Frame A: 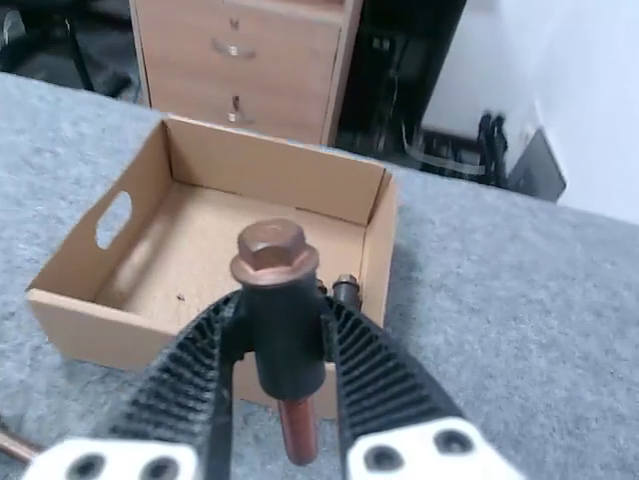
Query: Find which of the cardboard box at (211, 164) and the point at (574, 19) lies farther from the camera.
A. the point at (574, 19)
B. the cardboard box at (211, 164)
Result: A. the point at (574, 19)
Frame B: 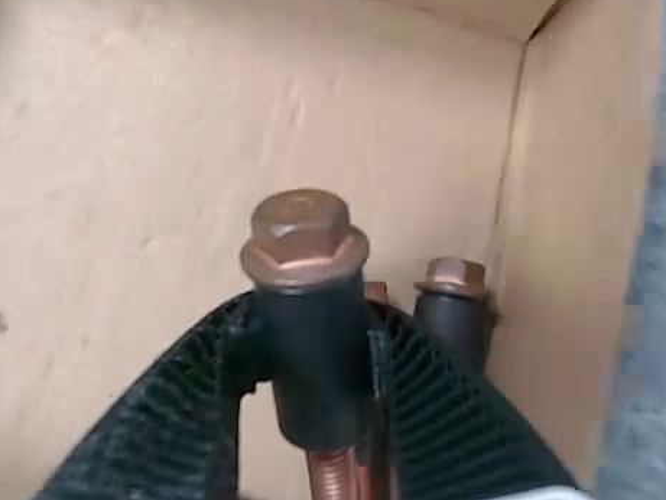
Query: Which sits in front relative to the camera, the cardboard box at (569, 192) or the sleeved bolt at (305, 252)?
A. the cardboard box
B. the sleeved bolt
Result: B. the sleeved bolt
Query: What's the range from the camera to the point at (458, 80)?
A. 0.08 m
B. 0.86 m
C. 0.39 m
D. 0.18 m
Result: D. 0.18 m
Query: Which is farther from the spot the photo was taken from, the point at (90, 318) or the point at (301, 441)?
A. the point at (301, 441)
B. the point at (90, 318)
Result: B. the point at (90, 318)
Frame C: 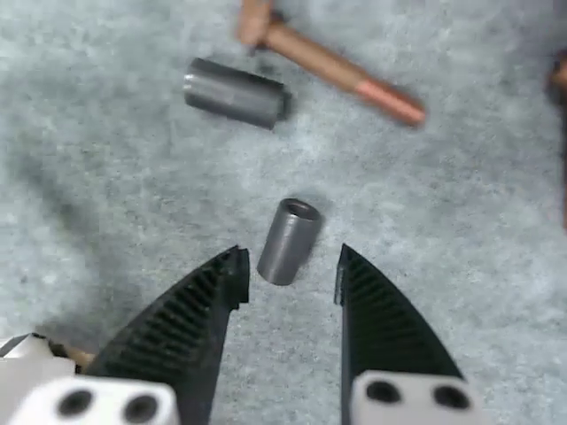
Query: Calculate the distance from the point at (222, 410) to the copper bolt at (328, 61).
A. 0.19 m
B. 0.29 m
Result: A. 0.19 m
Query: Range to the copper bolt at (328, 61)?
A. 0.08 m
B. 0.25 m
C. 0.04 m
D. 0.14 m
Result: D. 0.14 m
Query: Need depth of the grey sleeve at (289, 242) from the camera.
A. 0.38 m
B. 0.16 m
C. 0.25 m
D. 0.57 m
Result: B. 0.16 m
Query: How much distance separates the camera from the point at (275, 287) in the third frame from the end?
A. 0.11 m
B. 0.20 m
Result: A. 0.11 m
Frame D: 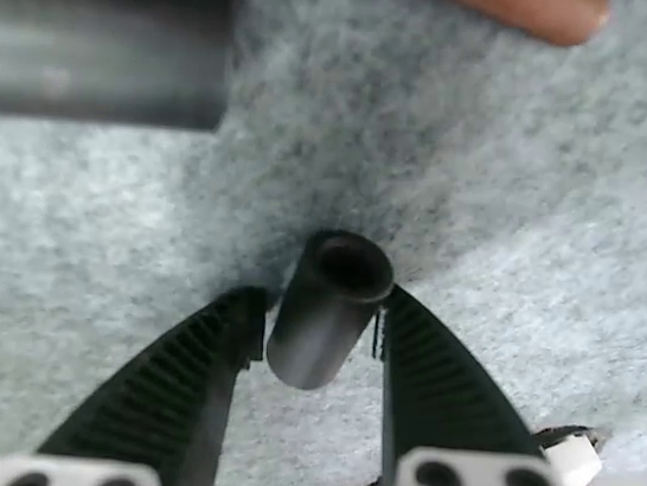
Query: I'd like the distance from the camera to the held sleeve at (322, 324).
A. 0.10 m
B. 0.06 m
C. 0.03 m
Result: A. 0.10 m
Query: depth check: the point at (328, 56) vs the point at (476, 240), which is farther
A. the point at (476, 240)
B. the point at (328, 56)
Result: A. the point at (476, 240)
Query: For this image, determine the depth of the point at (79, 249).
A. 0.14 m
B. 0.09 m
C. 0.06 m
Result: B. 0.09 m
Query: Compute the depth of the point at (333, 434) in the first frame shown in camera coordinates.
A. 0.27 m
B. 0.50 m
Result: A. 0.27 m
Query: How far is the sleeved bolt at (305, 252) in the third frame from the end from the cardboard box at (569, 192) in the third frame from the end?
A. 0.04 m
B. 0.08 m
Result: B. 0.08 m
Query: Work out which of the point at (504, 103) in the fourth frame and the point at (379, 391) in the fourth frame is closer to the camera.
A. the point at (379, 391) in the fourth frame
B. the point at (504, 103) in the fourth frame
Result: B. the point at (504, 103) in the fourth frame
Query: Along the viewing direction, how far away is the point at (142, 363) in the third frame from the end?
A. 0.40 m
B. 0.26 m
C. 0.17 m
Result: C. 0.17 m
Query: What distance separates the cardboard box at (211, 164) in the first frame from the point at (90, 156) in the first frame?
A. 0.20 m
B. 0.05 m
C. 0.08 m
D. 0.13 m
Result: D. 0.13 m
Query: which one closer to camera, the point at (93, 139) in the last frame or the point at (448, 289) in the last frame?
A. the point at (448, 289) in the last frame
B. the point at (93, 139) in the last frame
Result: B. the point at (93, 139) in the last frame
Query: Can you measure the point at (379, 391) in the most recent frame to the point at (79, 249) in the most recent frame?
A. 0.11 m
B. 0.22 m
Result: A. 0.11 m
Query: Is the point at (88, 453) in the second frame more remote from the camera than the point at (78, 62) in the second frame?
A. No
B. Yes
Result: A. No
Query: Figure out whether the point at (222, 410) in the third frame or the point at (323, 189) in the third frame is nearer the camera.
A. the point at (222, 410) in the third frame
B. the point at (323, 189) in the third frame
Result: B. the point at (323, 189) in the third frame
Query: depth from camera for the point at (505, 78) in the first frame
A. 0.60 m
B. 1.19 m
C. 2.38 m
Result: B. 1.19 m
